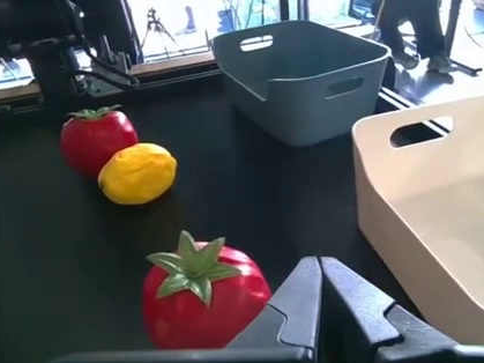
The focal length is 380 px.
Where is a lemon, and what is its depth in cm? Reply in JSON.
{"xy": [136, 177], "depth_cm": 31.4}
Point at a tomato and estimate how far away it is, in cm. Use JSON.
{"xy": [206, 288], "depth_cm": 18.5}
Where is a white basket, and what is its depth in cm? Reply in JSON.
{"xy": [478, 200], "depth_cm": 31.2}
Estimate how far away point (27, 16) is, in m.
0.419
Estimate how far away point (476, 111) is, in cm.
29.6
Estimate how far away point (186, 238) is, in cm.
20.2
